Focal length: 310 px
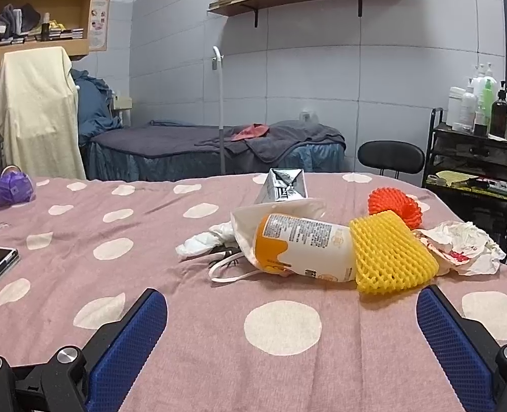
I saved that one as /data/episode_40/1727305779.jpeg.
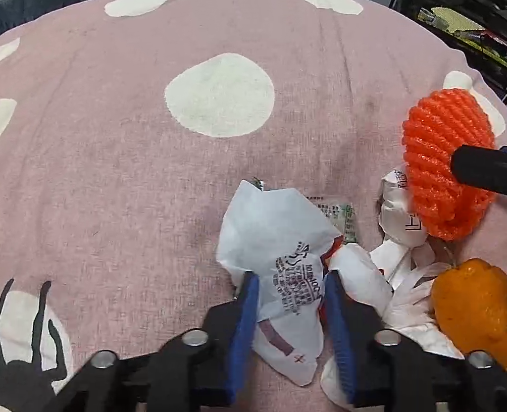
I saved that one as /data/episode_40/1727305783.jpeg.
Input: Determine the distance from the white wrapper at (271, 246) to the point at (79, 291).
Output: 8 cm
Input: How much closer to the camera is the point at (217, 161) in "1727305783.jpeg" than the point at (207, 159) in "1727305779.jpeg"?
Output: 103 cm
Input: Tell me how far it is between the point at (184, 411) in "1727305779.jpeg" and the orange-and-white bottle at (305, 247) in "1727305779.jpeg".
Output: 19 cm
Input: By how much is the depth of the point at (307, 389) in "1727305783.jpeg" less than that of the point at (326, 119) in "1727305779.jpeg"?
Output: 149 cm
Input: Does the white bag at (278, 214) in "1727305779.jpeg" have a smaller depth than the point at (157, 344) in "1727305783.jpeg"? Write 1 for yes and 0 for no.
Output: 0
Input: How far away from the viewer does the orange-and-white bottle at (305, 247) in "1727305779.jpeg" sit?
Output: 31 cm
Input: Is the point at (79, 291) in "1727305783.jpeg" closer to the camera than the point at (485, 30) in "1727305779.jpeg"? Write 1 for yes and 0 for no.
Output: 1
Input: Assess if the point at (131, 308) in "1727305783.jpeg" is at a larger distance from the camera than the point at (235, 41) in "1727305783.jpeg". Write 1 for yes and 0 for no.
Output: 0
